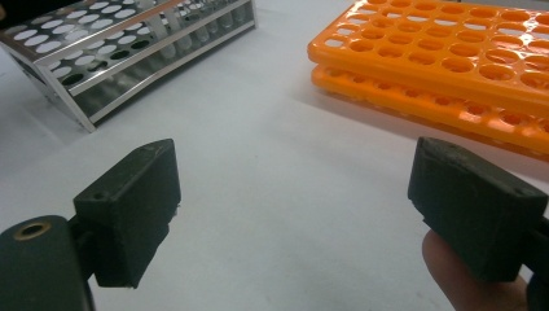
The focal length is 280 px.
Looking at the spot at <295, 191> and the spot at <449, 169>, what sits nearer the lens is the spot at <449, 169>.
Between the spot at <342, 90> and the spot at <436, 68>, the one that lies farther from the camera is the spot at <342, 90>.
Measured from the camera, the spot at <280, 83> is 0.282 meters away.
The distance between the lens and the spot at <127, 232> is 0.070 meters.
